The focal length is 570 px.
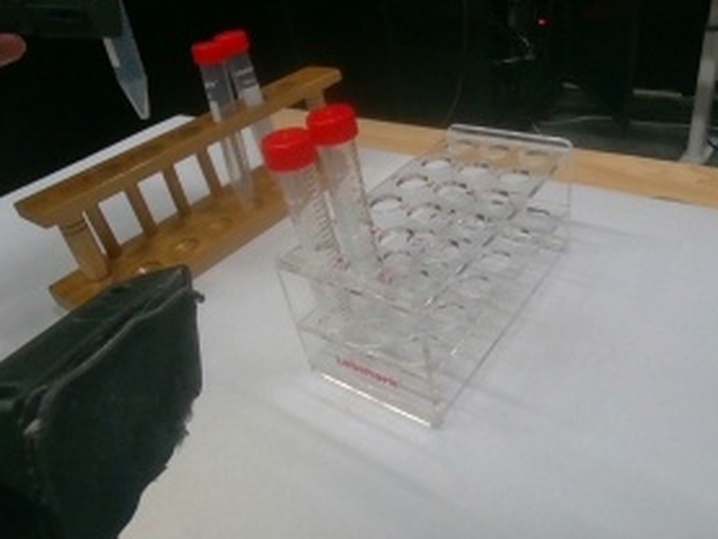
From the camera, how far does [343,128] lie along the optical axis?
0.235 m

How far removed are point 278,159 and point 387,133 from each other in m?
0.385

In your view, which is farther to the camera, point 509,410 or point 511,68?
point 511,68

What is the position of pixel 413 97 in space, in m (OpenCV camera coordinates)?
(0.165, -0.513, 1.657)

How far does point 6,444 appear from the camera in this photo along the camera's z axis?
0.199ft

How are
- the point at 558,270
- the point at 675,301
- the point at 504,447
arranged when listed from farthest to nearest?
the point at 558,270 > the point at 675,301 > the point at 504,447

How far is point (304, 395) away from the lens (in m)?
0.288

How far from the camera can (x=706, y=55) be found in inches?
53.90

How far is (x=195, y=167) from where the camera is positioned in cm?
55.4

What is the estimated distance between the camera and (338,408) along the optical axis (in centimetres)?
27.6

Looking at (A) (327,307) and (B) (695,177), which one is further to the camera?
(B) (695,177)

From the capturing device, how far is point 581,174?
17.77 inches

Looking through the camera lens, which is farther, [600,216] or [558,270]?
[600,216]

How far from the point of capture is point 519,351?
0.281 metres

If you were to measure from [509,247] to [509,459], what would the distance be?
0.392 ft

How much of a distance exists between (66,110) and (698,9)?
190.3 centimetres

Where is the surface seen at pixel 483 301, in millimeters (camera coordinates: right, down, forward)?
(63, 16, 281)

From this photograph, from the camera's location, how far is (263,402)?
0.949ft

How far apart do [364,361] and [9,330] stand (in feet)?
0.841

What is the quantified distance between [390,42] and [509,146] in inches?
55.25

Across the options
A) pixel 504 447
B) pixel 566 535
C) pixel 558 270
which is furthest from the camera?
pixel 558 270

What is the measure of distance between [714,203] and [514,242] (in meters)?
0.189

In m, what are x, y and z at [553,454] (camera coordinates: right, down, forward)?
(0.082, 0.078, 0.231)
